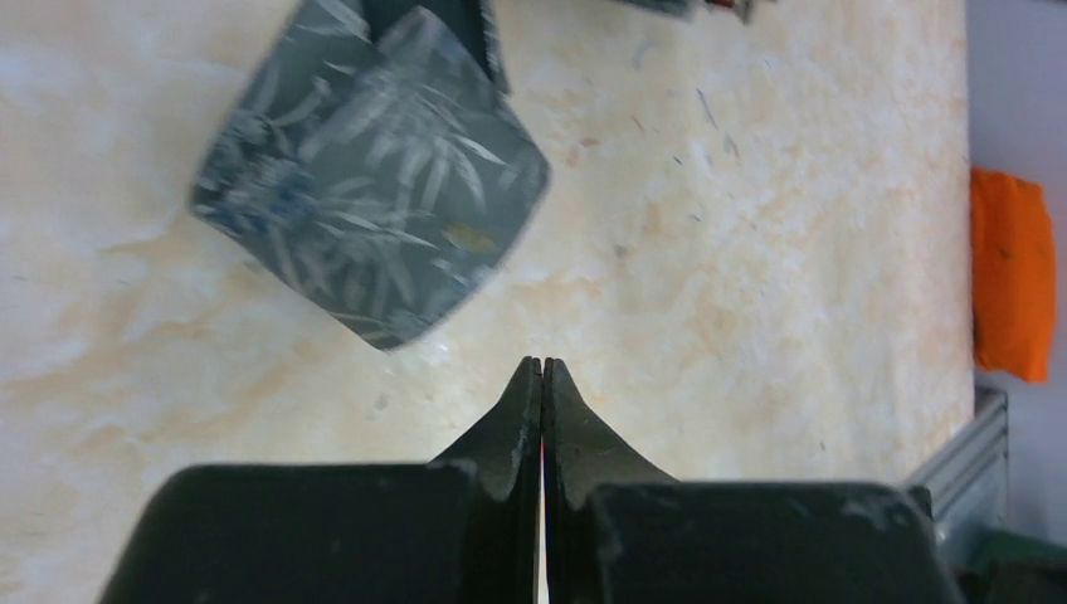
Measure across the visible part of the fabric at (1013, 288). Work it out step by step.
True span ≈ 19.3 cm
Opposite edges: (1012, 176), (1015, 375)
Span in the image = √((1015 - 1012)² + (375 - 176)²) = 199 px
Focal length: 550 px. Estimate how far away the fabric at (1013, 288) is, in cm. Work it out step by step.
Depth = focal length × true span / span in the image = 550 × 19.3 / 199 = 53.3 cm
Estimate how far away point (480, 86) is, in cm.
16.5
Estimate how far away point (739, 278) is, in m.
0.332
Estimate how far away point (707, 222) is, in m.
0.313
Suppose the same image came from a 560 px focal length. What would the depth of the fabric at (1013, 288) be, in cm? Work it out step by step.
Depth = focal length × true span / span in the image = 560 × 19.3 / 199 = 54.3 cm
